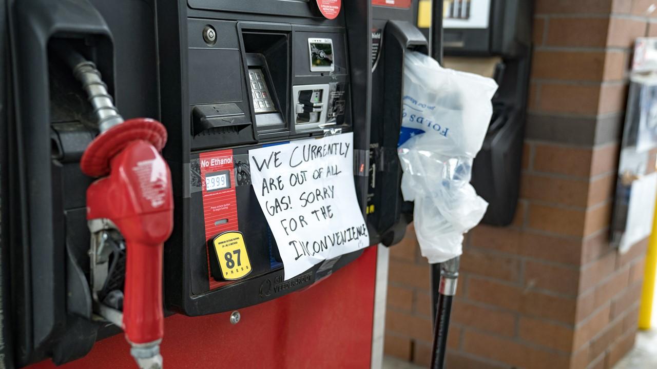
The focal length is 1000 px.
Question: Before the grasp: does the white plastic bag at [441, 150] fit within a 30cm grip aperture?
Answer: yes

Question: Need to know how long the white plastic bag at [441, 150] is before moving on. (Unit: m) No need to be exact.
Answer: around 0.40m

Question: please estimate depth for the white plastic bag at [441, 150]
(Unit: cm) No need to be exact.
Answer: around 201cm

